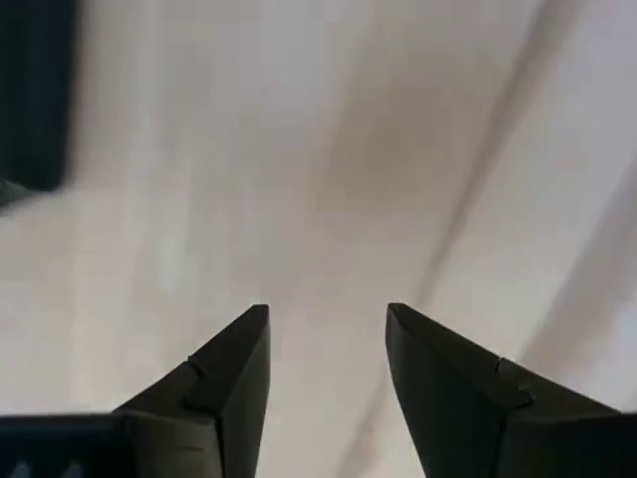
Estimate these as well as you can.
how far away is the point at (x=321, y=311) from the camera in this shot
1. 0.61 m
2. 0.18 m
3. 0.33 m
2
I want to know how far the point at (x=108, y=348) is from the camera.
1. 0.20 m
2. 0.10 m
1
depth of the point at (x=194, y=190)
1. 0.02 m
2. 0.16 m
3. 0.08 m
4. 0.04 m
2
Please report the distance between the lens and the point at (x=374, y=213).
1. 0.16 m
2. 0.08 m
1
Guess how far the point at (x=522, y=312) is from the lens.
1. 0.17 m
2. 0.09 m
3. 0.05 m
1
